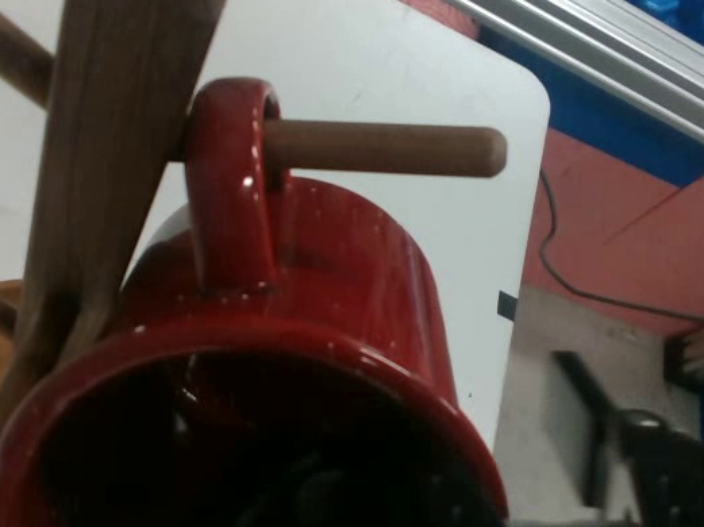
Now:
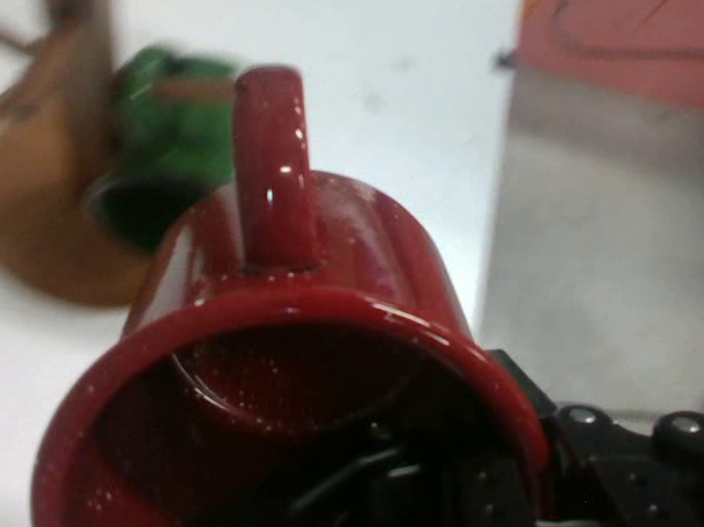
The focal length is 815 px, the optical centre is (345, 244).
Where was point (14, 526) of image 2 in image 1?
out of view
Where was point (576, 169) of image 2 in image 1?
[528, 377]
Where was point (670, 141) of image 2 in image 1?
[621, 357]
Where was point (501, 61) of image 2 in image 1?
[508, 306]
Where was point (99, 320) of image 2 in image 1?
out of view
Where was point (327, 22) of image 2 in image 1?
hidden
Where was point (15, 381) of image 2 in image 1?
out of view
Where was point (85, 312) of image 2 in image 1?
out of view
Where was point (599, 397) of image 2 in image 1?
out of view
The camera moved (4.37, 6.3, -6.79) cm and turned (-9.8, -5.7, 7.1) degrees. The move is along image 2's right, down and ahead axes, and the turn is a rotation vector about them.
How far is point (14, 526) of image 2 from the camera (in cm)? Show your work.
In image 1: out of view, so can't triangulate
Estimated depth ≈ 40.0 cm
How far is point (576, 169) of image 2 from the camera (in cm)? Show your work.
In image 1: (528, 377)
Lens distortion: small
Corrected for the turn = (528, 377) rotated by (9.8, 5.7, -7.1) degrees = (620, 209)
Disparity in x = 620 - 576 = 44 px
Pixels from centre = 620 - 345 = 275 px
Depth = (focal length · move right - pixels from centre · move ahead) / disparity = (815 · 4.37 - 275 · (-6.79)) / 44 = (3561.55 - (-1867.25)) / 44 = 5428.8 / 44 = 123.4 cm
